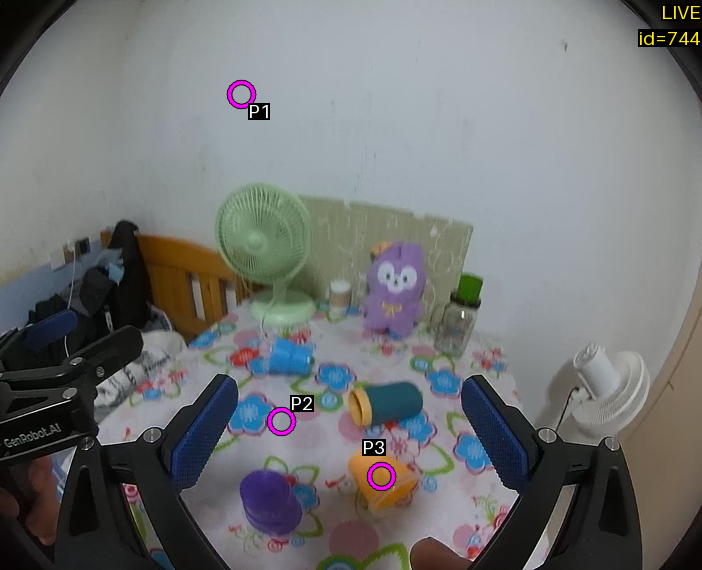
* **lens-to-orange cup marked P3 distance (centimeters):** 25.8
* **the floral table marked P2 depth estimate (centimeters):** 38.5
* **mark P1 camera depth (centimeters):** 56.7
